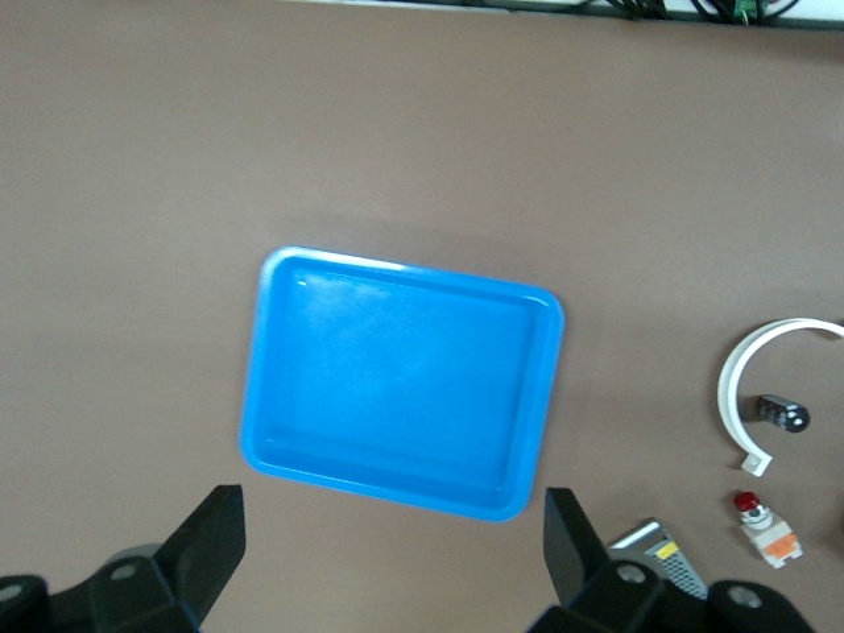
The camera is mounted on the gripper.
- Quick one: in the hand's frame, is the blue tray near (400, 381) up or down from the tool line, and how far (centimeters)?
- Down: 4.4 cm.
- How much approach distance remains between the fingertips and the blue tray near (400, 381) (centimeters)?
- Approximately 42.4 cm.
